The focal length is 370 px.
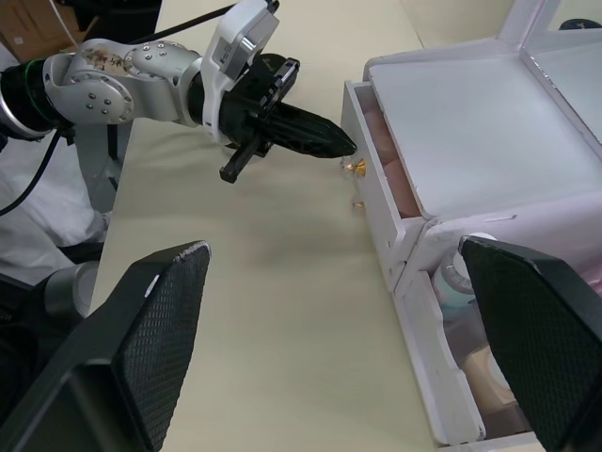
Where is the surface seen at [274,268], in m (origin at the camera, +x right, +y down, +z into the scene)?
(-0.023, 0.041, 0.326)

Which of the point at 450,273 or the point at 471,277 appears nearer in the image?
the point at 471,277

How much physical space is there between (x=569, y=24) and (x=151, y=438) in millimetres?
680

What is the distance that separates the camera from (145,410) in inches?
2.49

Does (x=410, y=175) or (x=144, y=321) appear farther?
(x=410, y=175)

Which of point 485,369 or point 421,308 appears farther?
point 421,308

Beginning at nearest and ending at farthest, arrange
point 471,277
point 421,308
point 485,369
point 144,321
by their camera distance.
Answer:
point 144,321, point 471,277, point 485,369, point 421,308

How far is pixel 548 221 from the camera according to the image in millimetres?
227

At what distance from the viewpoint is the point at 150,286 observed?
68 millimetres

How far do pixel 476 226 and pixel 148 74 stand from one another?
0.26 metres

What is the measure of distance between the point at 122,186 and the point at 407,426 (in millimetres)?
339

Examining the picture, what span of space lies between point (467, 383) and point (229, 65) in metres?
0.25

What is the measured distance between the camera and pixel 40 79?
29.6cm

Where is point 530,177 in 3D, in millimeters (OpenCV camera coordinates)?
(145, -28, 230)

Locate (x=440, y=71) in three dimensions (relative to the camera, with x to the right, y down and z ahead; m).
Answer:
(0.112, -0.121, 0.294)

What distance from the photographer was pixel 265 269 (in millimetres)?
326

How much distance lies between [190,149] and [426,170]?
271 mm

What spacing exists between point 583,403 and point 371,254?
0.27 m

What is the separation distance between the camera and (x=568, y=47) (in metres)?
0.30

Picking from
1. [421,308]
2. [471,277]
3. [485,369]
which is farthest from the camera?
[421,308]

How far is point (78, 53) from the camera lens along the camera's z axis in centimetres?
29.6

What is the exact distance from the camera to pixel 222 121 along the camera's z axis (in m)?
0.28

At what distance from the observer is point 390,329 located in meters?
0.30
